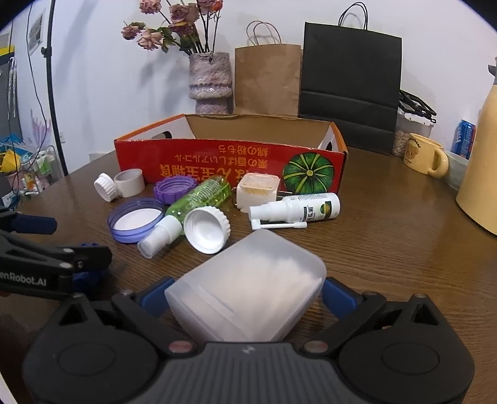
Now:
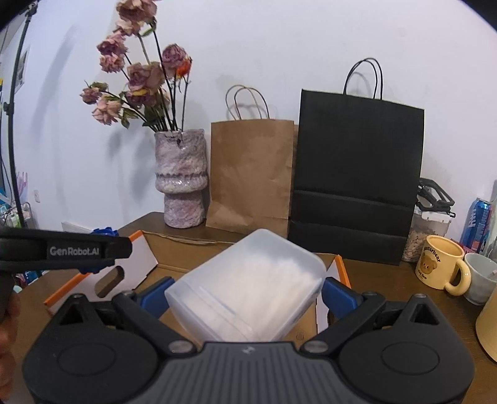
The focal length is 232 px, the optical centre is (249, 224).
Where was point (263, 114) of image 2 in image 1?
[276, 41]
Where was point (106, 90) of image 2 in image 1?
[144, 28]
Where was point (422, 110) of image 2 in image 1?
[400, 38]
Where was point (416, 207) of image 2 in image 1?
[399, 108]
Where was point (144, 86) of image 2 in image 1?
[184, 19]
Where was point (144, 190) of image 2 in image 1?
[174, 108]
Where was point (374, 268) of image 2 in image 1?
[367, 153]
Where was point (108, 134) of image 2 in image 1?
[141, 65]
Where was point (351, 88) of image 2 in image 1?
[346, 24]
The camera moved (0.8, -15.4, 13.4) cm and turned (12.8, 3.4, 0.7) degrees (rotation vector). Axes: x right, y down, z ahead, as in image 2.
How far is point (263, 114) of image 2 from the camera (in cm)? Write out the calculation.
Same point in image 1: (276, 41)
Lens distortion: too large to triangulate
Depth by eye ≈ 52.0 cm
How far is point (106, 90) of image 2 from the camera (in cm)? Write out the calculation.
Same point in image 1: (144, 28)
Lens distortion: too large to triangulate
Depth by eye ≈ 48.0 cm
